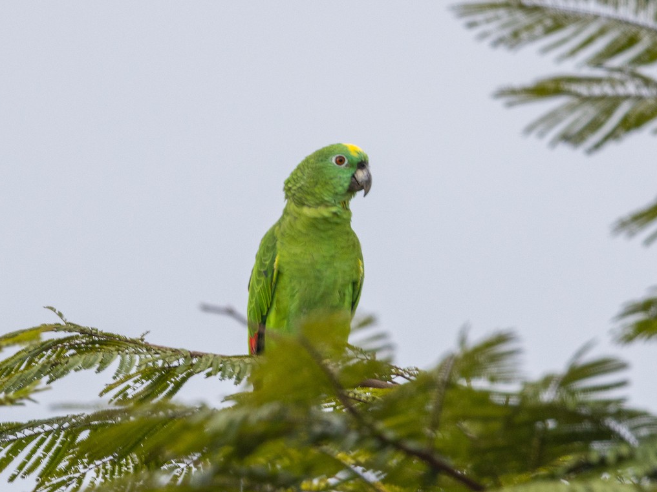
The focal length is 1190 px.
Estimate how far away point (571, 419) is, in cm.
56.1
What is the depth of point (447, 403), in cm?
56.4
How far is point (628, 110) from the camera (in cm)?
57.7
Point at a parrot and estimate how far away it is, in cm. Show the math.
Pixel: (311, 247)
Opposite edges: (258, 354), (350, 143)
Size in pixels = sqrt((350 - 258)^2 + (354 - 143)^2) = 230 px
Real size: about 22.0 cm
Depth = focal length * real size / size in pixels = 1190 * 22.0 / 230 = 113.8 cm
